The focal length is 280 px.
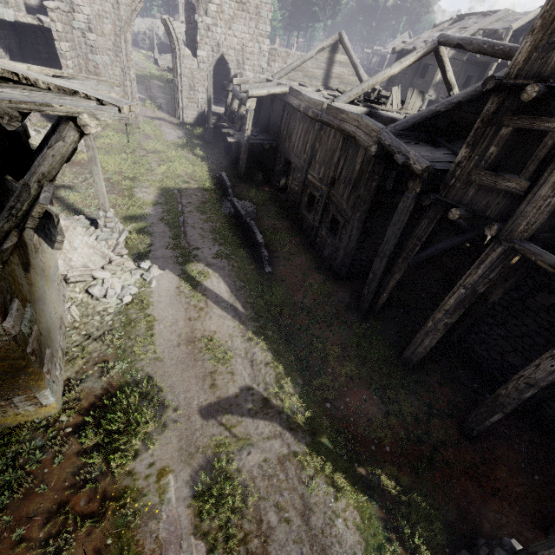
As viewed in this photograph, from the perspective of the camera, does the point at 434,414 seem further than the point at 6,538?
Yes

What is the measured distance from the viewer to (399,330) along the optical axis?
34.8 ft

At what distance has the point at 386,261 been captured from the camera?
9703 millimetres

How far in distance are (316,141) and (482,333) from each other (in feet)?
34.8

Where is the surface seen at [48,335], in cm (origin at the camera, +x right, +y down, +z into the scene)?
(-556, 140, 676)

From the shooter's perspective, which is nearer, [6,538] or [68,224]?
[6,538]

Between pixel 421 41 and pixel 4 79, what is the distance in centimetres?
2940

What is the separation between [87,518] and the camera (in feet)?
17.6

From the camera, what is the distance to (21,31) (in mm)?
18234

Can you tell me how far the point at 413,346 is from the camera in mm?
9047

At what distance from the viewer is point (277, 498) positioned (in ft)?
19.7

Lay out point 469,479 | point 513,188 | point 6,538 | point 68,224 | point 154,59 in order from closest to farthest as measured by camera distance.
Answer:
point 6,538 → point 513,188 → point 469,479 → point 68,224 → point 154,59

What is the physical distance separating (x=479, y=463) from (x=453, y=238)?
671cm

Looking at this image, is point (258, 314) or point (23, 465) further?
point (258, 314)

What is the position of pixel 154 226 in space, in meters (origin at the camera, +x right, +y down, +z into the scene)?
(-5.64, -2.33, 12.75)

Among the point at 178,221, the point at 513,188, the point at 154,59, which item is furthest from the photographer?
the point at 154,59

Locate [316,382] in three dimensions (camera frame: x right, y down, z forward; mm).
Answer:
(1158, 3162, 8328)

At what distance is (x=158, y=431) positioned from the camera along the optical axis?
659 centimetres

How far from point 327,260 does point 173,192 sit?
9.23 metres

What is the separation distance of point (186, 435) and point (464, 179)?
9.67 m

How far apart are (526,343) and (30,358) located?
12598mm

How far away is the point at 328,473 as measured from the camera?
6.54 meters

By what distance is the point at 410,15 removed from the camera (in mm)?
58656
